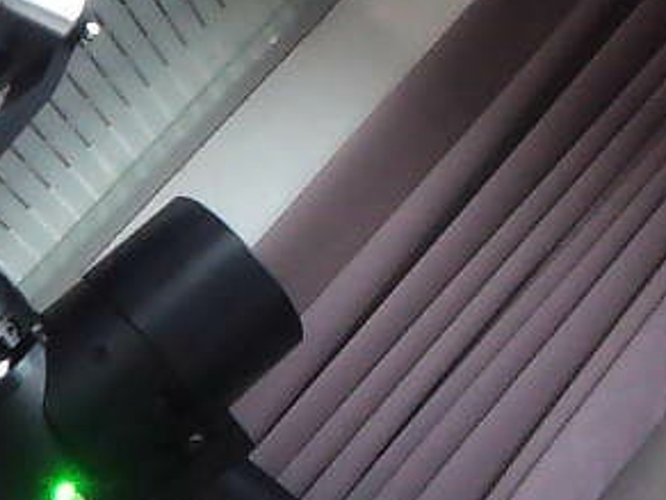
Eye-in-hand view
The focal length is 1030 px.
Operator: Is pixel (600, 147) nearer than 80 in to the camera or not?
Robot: Yes.
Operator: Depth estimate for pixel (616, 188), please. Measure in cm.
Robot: 147.0 cm.
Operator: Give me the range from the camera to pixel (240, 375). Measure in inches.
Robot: 11.9 in.
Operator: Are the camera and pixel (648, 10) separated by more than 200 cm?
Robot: No.
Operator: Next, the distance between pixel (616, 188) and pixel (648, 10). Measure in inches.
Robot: 11.7 in.
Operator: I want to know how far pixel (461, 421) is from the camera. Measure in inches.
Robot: 55.7 in.
